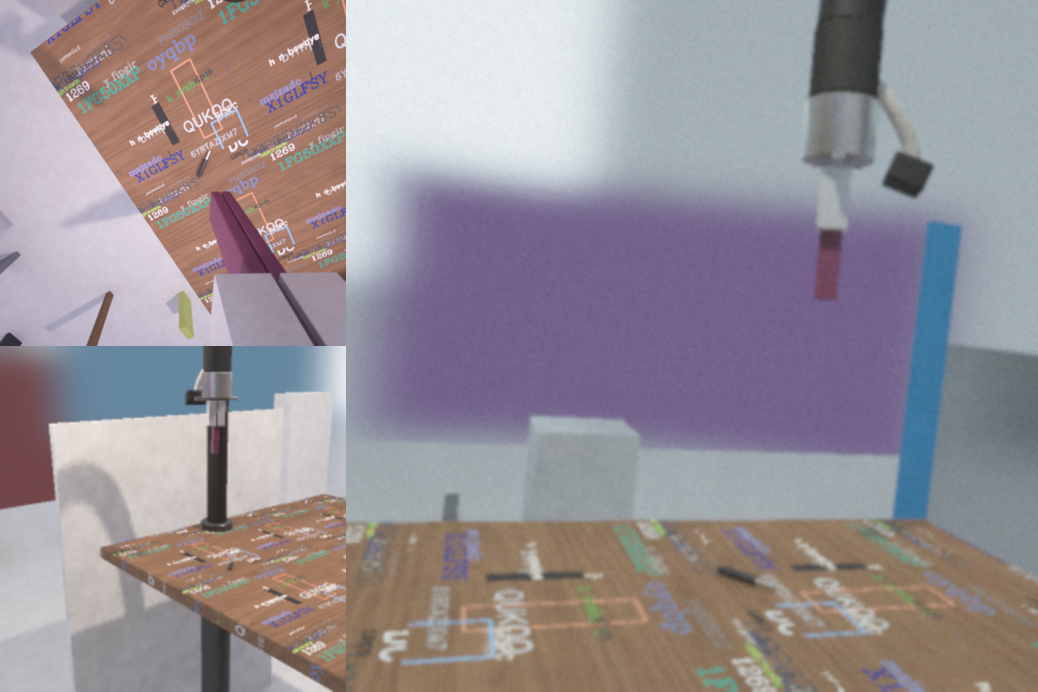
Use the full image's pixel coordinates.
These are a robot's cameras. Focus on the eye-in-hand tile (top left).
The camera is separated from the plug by 34.7 cm.
